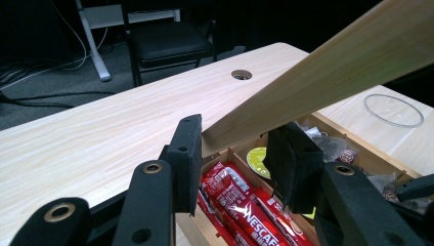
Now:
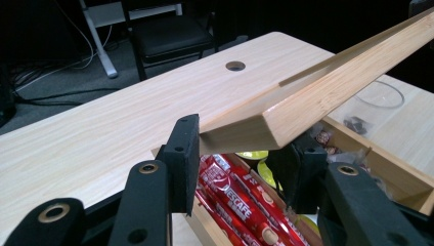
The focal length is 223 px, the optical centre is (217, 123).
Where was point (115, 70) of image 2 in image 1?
[108, 73]
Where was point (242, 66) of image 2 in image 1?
[248, 75]
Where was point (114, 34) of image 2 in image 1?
[108, 37]
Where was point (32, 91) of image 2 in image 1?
[17, 91]
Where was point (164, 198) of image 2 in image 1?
on the gripper
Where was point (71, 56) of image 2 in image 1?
[62, 57]
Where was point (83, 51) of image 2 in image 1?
[76, 52]
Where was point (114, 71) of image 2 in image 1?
[107, 74]
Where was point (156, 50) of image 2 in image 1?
[153, 55]
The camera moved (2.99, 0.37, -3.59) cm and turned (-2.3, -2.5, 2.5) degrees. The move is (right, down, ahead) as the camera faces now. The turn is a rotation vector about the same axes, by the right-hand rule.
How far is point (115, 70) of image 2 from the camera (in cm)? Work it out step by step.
Match in image 1: (108, 73)
Lens distortion: small
Without the rotation = (108, 73) rotated by (2.3, 2.5, -2.5) degrees = (117, 69)
Shift in x = 117 - 115 = 2 px, too small to triangulate
Depth ~ 171.0 cm
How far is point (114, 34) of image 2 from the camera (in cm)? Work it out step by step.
Match in image 1: (108, 37)
Lens distortion: small
Without the rotation = (108, 37) rotated by (2.3, 2.5, -2.5) degrees = (114, 33)
Shift in y = 33 - 34 = -1 px, too small to triangulate
Depth ~ 205.0 cm
